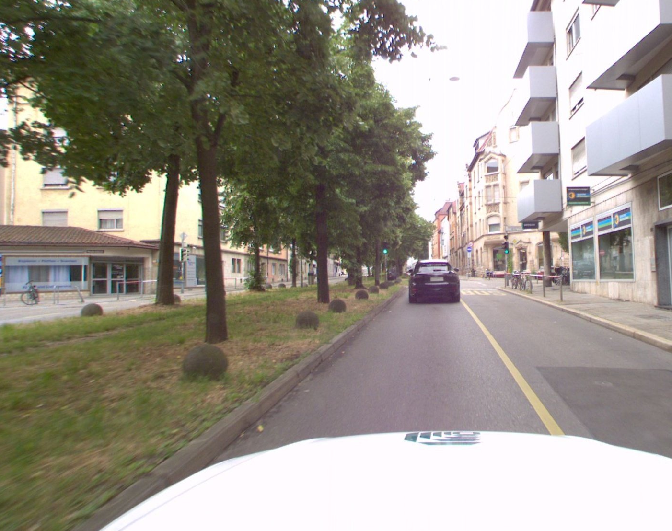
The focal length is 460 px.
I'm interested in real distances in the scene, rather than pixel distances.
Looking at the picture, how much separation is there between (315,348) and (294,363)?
3.76ft

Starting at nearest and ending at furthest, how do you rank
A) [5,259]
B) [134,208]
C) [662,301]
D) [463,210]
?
[662,301] < [5,259] < [134,208] < [463,210]

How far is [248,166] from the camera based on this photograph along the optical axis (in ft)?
38.6

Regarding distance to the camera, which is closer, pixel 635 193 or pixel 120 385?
pixel 120 385

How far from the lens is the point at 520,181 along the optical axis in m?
48.0

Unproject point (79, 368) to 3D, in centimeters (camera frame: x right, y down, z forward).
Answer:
(-301, 124, 657)

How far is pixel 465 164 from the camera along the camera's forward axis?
65.7 meters

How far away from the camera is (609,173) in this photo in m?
13.4

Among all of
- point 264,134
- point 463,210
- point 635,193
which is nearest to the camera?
point 264,134

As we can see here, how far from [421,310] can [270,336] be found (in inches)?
276

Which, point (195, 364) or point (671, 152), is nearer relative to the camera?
point (195, 364)

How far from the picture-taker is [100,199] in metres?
35.4

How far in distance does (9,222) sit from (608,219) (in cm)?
3730

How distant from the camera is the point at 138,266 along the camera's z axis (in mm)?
34503

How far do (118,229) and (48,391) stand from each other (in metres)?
31.9

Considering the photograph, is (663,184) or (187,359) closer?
(187,359)

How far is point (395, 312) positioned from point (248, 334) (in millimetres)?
6010

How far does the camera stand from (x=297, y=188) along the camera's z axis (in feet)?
56.4

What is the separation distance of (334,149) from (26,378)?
29.1 ft

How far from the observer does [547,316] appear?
12.0 metres

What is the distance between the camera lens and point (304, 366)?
660 centimetres

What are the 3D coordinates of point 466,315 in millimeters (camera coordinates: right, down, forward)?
(3720, 1389, 12582)

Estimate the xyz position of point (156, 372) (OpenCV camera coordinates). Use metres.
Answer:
(-2.07, 1.27, 6.29)
